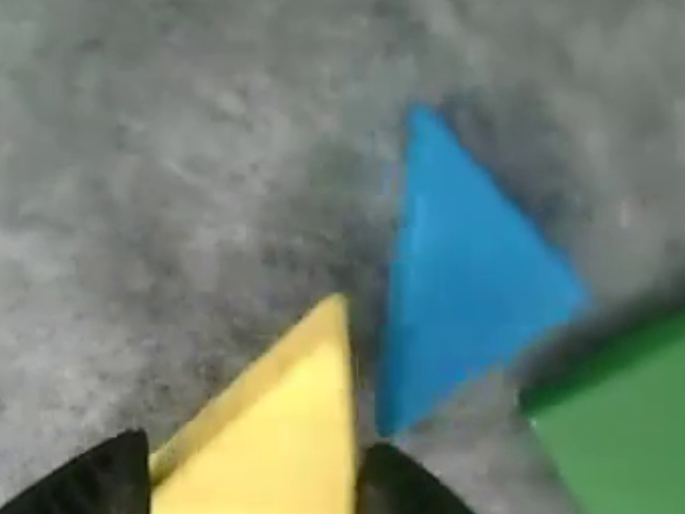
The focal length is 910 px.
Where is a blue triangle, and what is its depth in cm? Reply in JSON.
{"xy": [480, 289], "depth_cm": 11.6}
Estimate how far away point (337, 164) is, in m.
0.115
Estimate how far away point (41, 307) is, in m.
0.125
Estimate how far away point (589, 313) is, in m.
0.128
